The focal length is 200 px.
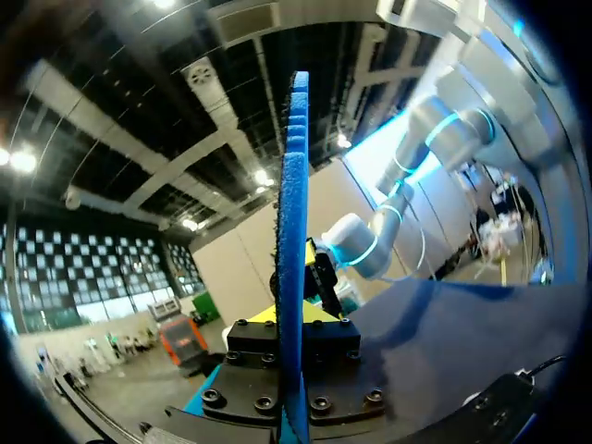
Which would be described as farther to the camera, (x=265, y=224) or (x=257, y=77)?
(x=257, y=77)

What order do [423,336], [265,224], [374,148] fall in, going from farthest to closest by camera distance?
[265,224], [374,148], [423,336]

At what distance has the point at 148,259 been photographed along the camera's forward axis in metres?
6.521

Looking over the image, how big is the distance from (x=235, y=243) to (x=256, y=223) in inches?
15.76

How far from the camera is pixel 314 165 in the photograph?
273.39 inches

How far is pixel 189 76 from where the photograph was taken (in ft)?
9.942

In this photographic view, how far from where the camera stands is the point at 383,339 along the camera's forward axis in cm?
53.1

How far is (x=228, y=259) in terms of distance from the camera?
8.134 ft

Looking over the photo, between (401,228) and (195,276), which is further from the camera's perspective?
(195,276)

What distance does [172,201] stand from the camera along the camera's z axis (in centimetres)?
639.6

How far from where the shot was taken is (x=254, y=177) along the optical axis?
7.056 m

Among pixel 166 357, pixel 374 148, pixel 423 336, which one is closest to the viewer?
pixel 423 336

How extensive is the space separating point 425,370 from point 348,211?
1.950 metres

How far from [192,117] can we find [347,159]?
187.79 inches

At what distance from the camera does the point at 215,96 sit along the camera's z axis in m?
3.850

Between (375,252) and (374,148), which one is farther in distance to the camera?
(374,148)

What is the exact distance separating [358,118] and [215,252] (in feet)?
20.700

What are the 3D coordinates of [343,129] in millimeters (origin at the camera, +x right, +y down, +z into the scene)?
(1756, -3473, 6193)

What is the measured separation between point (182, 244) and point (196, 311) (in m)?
2.916

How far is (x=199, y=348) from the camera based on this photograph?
2772mm

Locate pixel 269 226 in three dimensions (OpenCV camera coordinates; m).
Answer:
(-0.301, -0.006, 2.389)

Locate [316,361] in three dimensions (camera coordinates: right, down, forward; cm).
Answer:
(0.9, 5.3, 6.3)

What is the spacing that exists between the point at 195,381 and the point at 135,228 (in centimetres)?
707.5
